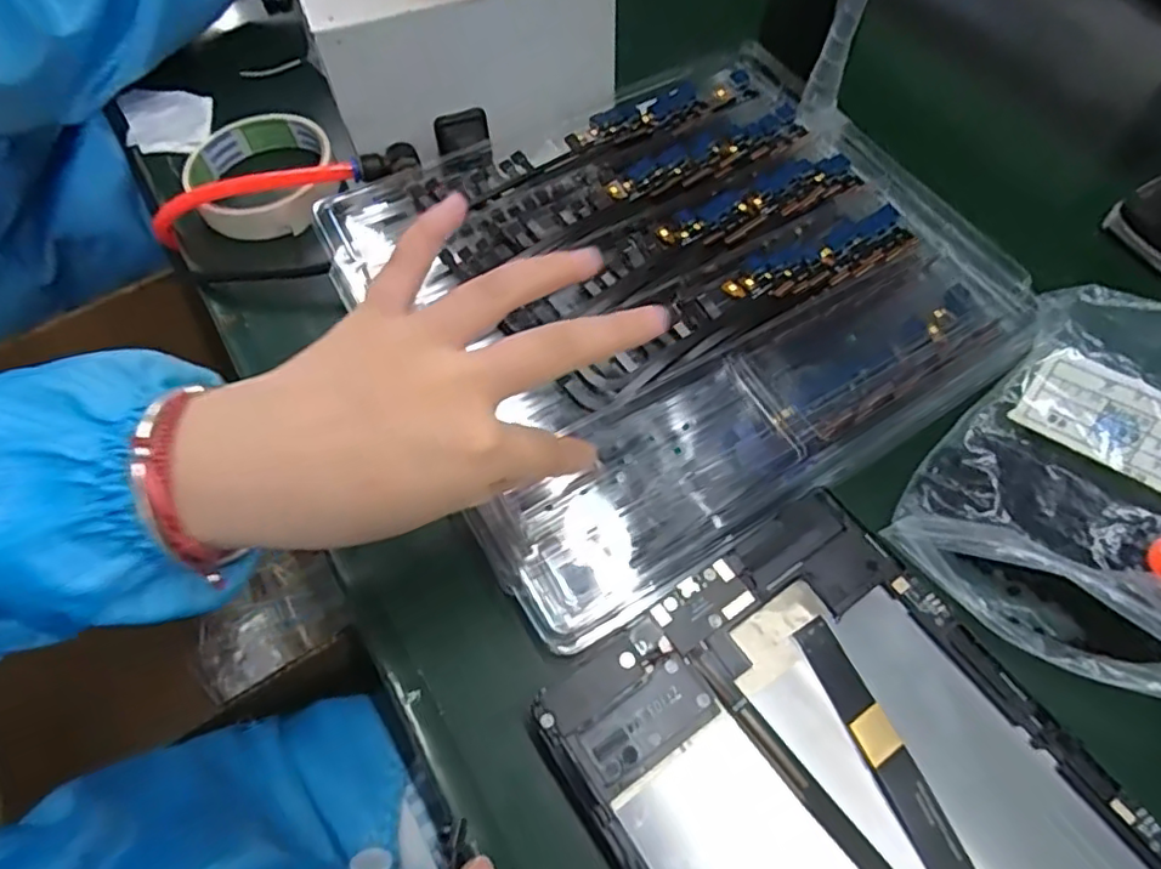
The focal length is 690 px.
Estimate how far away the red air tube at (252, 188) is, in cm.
39.6
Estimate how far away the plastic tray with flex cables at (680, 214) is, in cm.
32.5
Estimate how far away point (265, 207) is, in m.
0.401
